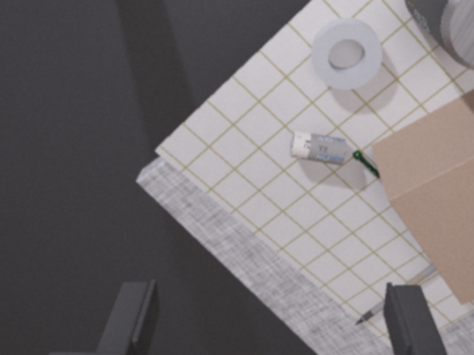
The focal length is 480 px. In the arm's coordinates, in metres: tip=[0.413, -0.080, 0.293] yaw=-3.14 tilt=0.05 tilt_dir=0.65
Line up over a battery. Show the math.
Battery: pixel (318, 147)
Where the gripper would land: (283, 43)
Gap right in the picture ≈ 0.034 m
Gap up in the picture ≈ -0.092 m
Picture right, in the arm's axes = (cos(yaw), sin(yaw)) = (cos(-3.14), sin(-3.14)) = (-1.000, -0.002)
Picture up, in the arm's axes = (-sin(yaw), cos(yaw)) = (0.002, -1.000)
Move = gap right × picture right + gap up × picture up = 0.034 × (-1.000, -0.002) + (-0.092) × (0.002, -1.000) = (-0.034, 0.092) m
Goal = tip + move = (0.413, -0.080) + (-0.034, 0.092) = (0.379, 0.012) m
Distance to move = √((-0.034)² + 0.092²) = 0.098 m
Lined up before moving (within 0.02 m)? 0.098 ≥ 0.02, so no
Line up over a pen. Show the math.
Pen: pixel (378, 305)
Where the gripper would land: (283, 43)
Gap right in the picture ≈ 0.114 m
Gap up in the picture ≈ -0.308 m
Picture right, in the arm's axes = (cos(yaw), sin(yaw)) = (cos(-3.14), sin(-3.14)) = (-1.000, -0.002)
Picture up, in the arm's axes = (-sin(yaw), cos(yaw)) = (0.002, -1.000)
Move = gap right × picture right + gap up × picture up = 0.114 × (-1.000, -0.002) + (-0.308) × (0.002, -1.000) = (-0.115, 0.308) m
Goal = tip + move = (0.413, -0.080) + (-0.115, 0.308) = (0.298, 0.228) m
Distance to move = √((-0.115)² + 0.308²) = 0.329 m
Lined up before moving (within 0.02 m)? 0.329 ≥ 0.02, so no
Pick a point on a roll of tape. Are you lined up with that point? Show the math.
Roll of tape: pixel (354, 72)
Where the gripper would land: (283, 43)
Gap right in the picture ≈ 0.063 m
Gap up in the picture ≈ -0.020 m
Picture right, in the arm's axes = (cos(yaw), sin(yaw)) = (cos(-3.14), sin(-3.14)) = (-1.000, -0.002)
Picture up, in the arm's axes = (-sin(yaw), cos(yaw)) = (0.002, -1.000)
Move = gap right × picture right + gap up × picture up = 0.063 × (-1.000, -0.002) + (-0.020) × (0.002, -1.000) = (-0.063, 0.020) m
Goal = tip + move = (0.413, -0.080) + (-0.063, 0.020) = (0.350, -0.060) m
Distance to move = √((-0.063)² + 0.020²) = 0.066 m
Lined up (within 0.02 m)? 0.066 ≥ 0.02, so no
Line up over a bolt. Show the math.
Bolt: pixel (365, 162)
Where the gripper would land: (283, 43)
Gap right in the picture ≈ 0.082 m
Gap up in the picture ≈ -0.117 m
Picture right, in the arm's axes = (cos(yaw), sin(yaw)) = (cos(-3.14), sin(-3.14)) = (-1.000, -0.002)
Picture up, in the arm's axes = (-sin(yaw), cos(yaw)) = (0.002, -1.000)
Move = gap right × picture right + gap up × picture up = 0.082 × (-1.000, -0.002) + (-0.117) × (0.002, -1.000) = (-0.082, 0.117) m
Goal = tip + move = (0.413, -0.080) + (-0.082, 0.117) = (0.331, 0.037) m
Distance to move = √((-0.082)² + 0.117²) = 0.143 m
Lined up before moving (within 0.02 m)? 0.143 ≥ 0.02, so no
